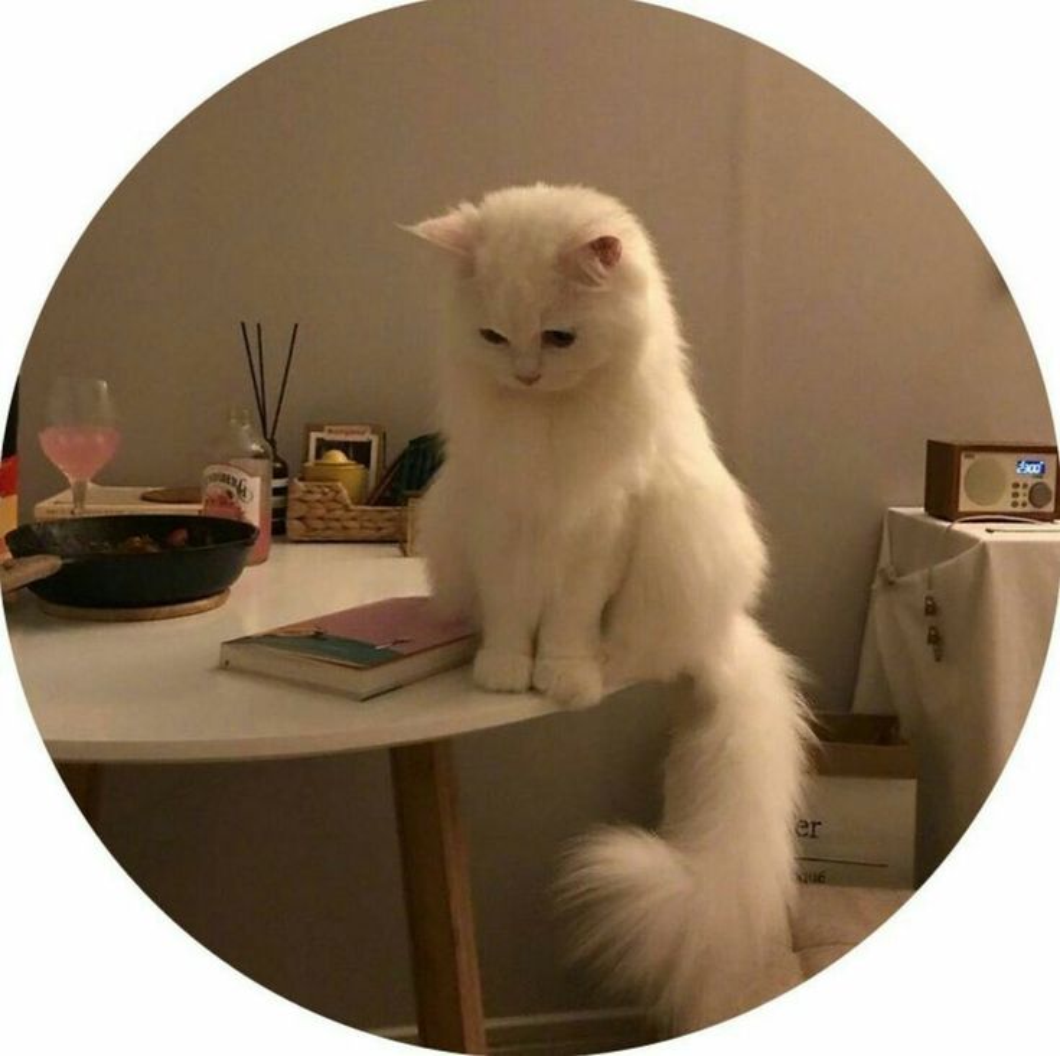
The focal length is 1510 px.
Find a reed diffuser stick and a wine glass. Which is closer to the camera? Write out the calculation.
Reed diffuser stick: pixel (284, 381), depth ≈ 205.8 cm
Wine glass: pixel (80, 432), depth ≈ 186.0 cm
Depths: 186.0 < 205.8
Answer: wine glass
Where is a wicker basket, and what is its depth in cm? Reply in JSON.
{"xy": [339, 517], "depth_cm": 198.6}
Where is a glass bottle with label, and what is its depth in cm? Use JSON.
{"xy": [241, 481], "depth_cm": 182.7}
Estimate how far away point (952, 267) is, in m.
2.04
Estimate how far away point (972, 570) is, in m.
2.00
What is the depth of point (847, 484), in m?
2.12
